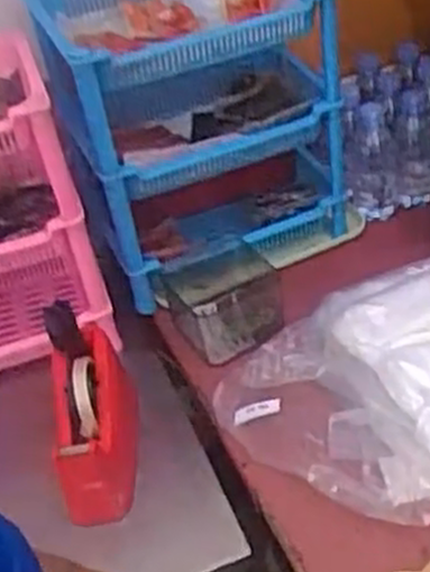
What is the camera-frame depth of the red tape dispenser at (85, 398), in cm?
94.5
